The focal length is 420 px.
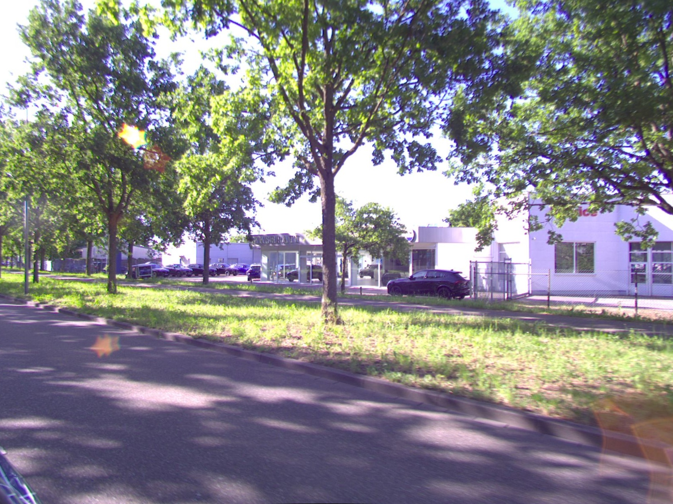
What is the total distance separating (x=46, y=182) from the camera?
49.8 ft

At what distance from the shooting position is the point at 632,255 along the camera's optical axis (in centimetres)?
2782

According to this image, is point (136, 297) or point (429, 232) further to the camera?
point (429, 232)

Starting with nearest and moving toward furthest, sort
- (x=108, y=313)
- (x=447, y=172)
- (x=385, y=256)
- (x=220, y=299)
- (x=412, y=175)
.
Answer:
1. (x=108, y=313)
2. (x=412, y=175)
3. (x=447, y=172)
4. (x=220, y=299)
5. (x=385, y=256)

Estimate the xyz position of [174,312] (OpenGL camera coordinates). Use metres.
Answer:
(-4.64, -1.69, -11.90)

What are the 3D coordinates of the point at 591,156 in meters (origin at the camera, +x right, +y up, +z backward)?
(7.45, 2.71, -12.45)

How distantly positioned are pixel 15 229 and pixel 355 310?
1429 inches

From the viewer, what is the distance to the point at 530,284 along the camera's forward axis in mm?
26927

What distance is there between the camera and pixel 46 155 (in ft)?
52.8

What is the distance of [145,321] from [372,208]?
10.8 metres

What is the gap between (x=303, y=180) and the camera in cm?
1198

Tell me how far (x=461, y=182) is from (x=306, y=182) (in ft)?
20.1

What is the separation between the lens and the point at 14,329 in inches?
377

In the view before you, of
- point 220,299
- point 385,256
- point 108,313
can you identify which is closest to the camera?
point 108,313

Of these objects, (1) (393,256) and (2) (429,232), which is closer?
(1) (393,256)

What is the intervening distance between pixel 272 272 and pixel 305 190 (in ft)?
99.6

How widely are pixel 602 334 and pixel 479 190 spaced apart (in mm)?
7623

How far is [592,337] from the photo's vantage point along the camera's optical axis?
771 cm

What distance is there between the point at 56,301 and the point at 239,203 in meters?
10.5

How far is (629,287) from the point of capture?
2772 cm

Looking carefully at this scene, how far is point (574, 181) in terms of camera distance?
14.4m

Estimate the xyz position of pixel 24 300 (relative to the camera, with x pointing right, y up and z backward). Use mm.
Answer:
(-12307, -1856, -16243)
